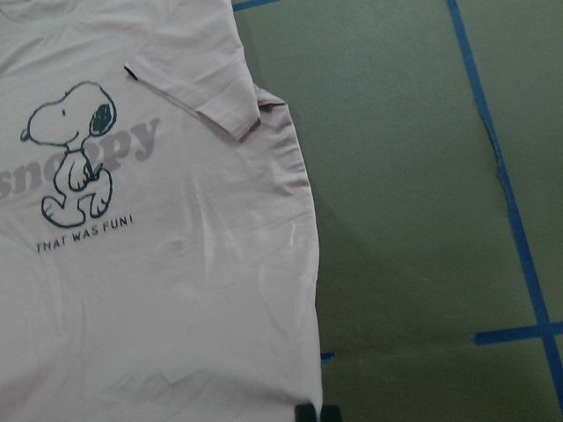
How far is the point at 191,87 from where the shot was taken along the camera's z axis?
0.444m

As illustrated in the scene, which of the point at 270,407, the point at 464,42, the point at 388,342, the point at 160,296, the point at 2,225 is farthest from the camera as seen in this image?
the point at 2,225

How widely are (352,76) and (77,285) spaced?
1.152 ft

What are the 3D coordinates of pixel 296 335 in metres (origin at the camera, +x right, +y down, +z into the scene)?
(0.012, 0.105, 0.338)

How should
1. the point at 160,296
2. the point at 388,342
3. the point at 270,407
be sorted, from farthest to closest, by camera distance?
the point at 160,296 → the point at 388,342 → the point at 270,407

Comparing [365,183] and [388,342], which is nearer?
[388,342]

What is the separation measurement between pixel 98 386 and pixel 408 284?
11.51 inches

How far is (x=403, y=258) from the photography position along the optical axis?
0.370 metres

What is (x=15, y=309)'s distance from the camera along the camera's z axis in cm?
40.5

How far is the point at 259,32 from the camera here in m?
0.457

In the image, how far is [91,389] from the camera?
36.5cm

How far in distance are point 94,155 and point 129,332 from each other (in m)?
0.195

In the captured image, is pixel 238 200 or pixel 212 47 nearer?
pixel 238 200

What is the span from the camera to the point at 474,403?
330mm

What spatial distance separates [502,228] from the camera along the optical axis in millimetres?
362

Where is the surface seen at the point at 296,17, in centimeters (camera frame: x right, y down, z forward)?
(1.5, -21.6, 45.5)

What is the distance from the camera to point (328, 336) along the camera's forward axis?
362 mm

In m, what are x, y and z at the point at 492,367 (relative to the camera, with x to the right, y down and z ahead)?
(0.173, 0.130, 0.335)

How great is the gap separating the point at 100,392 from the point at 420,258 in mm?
310

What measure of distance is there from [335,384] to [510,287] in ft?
0.563

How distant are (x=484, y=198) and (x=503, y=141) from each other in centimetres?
5.9

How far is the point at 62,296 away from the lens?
40.3cm

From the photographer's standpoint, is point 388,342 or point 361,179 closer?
point 388,342
